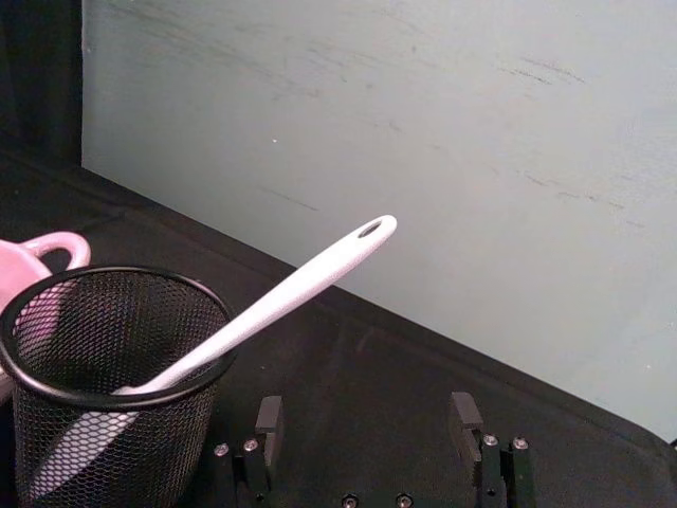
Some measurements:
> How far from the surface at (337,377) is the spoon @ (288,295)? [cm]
18.7 cm.
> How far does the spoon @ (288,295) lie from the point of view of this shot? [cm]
16.7 cm.
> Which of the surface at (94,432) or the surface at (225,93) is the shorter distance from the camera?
The surface at (94,432).
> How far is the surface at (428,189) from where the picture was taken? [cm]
68.9 cm.
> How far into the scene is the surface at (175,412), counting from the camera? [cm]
16.2 cm.
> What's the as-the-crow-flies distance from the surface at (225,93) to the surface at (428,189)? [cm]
39.3 cm.
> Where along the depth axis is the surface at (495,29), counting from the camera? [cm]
57.9 cm.
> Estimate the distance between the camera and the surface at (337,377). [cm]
33.4 cm.
